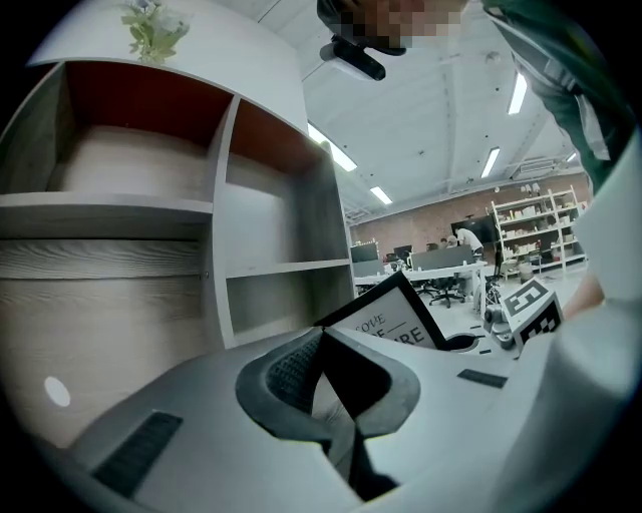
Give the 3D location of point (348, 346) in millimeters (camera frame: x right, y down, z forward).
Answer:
(15, 51, 78)

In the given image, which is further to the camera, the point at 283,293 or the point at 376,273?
the point at 376,273

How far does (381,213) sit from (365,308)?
4876 millimetres

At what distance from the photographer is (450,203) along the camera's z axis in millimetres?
3644

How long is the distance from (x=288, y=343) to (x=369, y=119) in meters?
2.389

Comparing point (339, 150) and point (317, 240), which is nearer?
point (317, 240)

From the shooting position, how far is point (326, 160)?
32.1 cm

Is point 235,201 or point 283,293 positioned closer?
point 235,201

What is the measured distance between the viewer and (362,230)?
4977mm

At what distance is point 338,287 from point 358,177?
313.0cm

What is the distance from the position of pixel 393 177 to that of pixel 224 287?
12.203 ft

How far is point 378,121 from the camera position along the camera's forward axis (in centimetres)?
153.4

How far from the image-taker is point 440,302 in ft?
7.964

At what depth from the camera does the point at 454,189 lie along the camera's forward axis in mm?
3476

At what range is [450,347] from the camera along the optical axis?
14.9 centimetres

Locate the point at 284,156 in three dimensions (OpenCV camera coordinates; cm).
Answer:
(-8.4, -21.9, 29.2)

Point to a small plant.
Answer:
[152, 30]

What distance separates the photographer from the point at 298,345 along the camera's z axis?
0.082 meters
